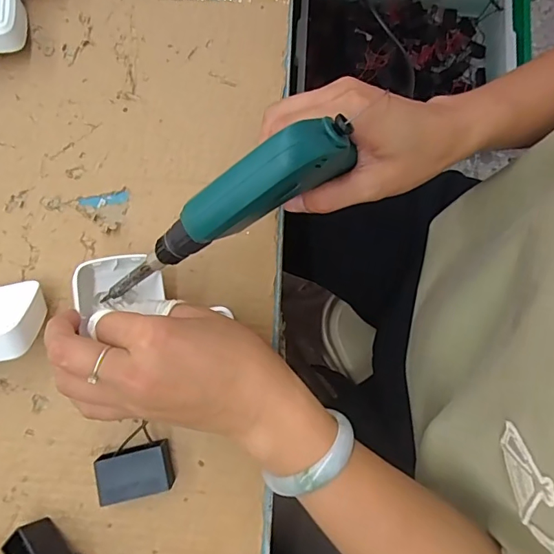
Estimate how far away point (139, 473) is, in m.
0.310
